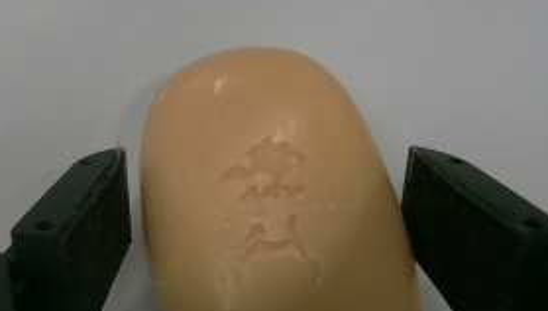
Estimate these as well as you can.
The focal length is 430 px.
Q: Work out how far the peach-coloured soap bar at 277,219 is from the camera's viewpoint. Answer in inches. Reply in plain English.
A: From the viewpoint of this photo, the peach-coloured soap bar at 277,219 is 3.1 inches away.
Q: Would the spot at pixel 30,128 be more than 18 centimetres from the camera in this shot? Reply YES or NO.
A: NO
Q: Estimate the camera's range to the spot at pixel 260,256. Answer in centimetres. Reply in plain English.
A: The depth of the spot at pixel 260,256 is 7.6 centimetres.
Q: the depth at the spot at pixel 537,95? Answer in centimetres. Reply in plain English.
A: The camera sees the spot at pixel 537,95 at a depth of 13.8 centimetres.
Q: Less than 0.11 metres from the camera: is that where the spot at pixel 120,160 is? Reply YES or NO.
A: YES
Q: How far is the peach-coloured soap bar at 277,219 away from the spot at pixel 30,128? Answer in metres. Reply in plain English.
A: Straight-line distance, the peach-coloured soap bar at 277,219 to the spot at pixel 30,128: 0.083 metres.
